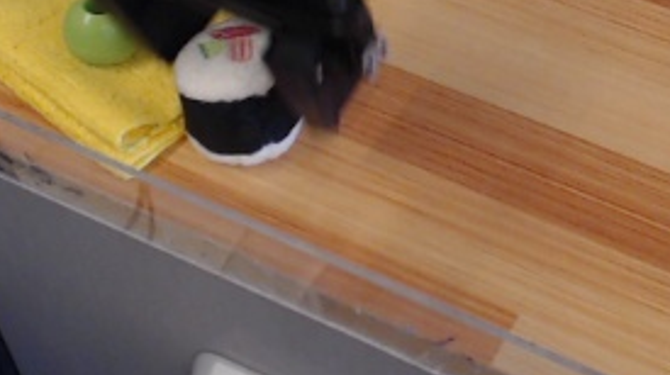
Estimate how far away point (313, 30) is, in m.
0.368
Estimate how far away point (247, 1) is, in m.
0.363
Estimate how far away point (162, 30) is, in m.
0.424
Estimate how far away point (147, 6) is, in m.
0.414
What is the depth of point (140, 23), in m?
0.414
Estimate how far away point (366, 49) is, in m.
0.371
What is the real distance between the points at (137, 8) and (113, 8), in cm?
0.7
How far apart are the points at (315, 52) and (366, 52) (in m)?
0.013
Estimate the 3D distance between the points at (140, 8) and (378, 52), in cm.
7.8
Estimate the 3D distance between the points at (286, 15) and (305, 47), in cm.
1.4
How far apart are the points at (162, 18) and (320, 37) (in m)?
0.075
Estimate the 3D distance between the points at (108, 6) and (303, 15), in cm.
8.1
